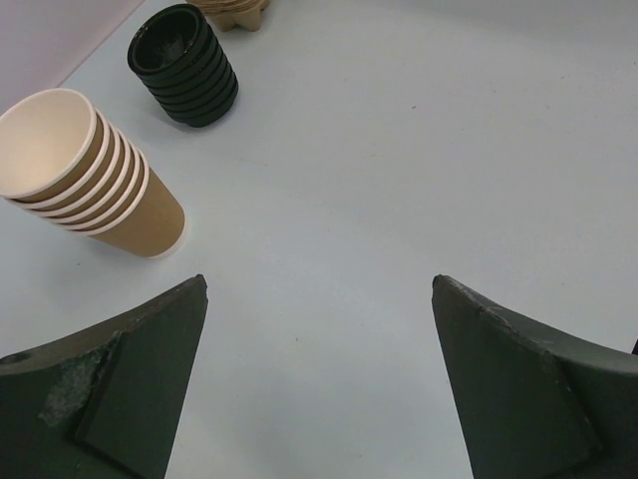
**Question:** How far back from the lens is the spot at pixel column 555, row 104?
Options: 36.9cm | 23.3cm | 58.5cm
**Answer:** 36.9cm

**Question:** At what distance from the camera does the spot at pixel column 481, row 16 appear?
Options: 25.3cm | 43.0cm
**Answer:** 43.0cm

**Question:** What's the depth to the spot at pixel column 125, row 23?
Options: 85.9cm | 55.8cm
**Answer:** 55.8cm

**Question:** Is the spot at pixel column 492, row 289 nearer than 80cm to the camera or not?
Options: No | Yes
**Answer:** Yes

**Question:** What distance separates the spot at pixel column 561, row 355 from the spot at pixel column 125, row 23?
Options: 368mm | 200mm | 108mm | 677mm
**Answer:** 677mm

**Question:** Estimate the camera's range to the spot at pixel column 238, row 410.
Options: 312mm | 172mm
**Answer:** 312mm

